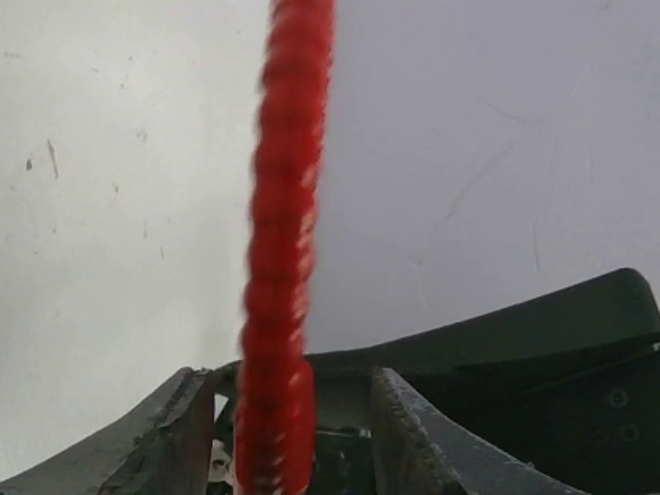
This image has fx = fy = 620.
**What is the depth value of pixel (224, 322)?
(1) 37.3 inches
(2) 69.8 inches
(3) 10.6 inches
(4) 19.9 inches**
(4) 19.9 inches

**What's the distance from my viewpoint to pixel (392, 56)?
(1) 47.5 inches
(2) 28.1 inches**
(2) 28.1 inches

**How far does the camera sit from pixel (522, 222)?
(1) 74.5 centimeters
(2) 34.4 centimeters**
(1) 74.5 centimeters

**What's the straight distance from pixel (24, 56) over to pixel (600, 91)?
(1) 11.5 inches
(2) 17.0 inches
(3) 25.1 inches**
(3) 25.1 inches

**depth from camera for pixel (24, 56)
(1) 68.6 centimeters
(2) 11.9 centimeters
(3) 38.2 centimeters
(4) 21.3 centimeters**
(4) 21.3 centimeters

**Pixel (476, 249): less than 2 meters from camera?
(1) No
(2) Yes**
(2) Yes

